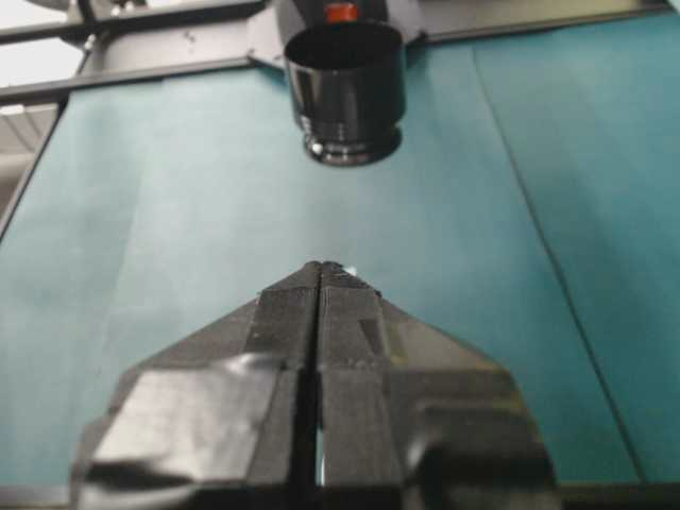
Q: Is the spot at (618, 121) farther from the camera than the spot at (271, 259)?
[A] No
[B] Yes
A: B
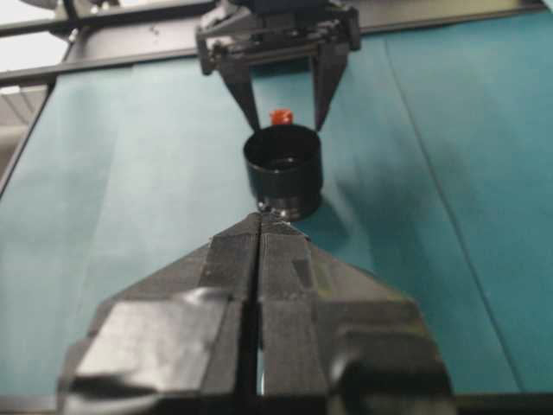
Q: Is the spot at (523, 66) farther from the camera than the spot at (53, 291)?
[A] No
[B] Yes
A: B
